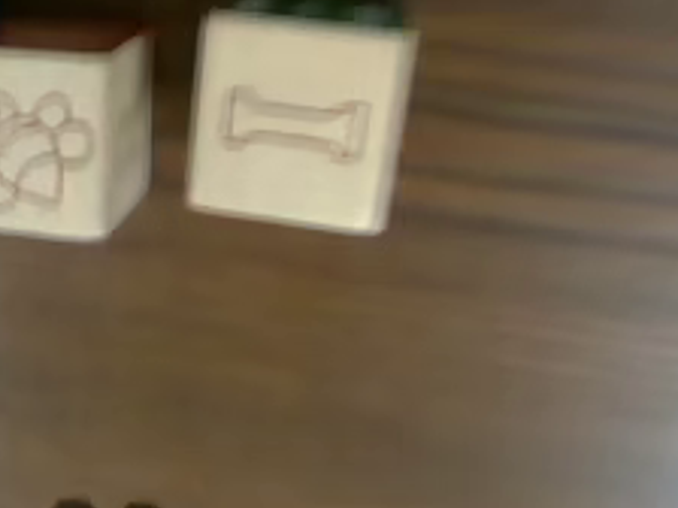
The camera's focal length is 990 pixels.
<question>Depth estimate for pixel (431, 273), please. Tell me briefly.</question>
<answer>Around 188 millimetres.</answer>
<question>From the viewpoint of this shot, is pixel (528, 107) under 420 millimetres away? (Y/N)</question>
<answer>Y.</answer>
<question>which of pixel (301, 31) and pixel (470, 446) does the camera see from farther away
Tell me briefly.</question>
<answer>Pixel (470, 446) is farther.</answer>
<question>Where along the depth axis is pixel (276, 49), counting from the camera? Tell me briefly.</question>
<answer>About 143 millimetres.</answer>
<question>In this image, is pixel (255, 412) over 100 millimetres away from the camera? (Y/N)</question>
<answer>Y.</answer>
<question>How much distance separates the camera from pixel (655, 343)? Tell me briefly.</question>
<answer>The depth is 191 millimetres.</answer>
